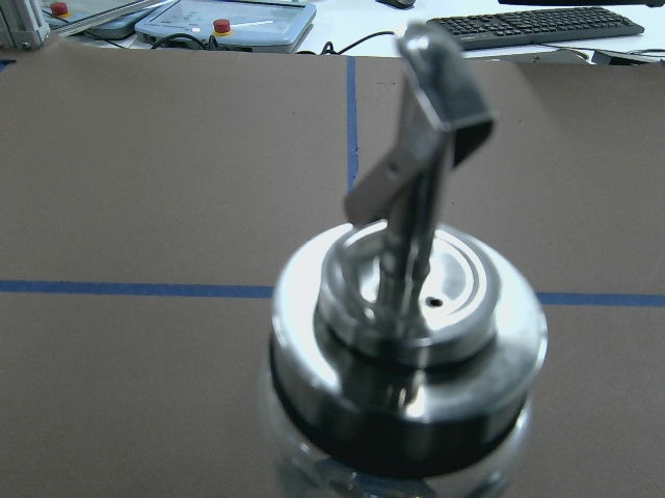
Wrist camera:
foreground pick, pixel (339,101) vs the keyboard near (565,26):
pixel (339,101)
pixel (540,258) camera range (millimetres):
343
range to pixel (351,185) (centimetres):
40.0
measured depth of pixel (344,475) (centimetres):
8.6
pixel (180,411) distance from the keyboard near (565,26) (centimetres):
105.3
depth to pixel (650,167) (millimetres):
438
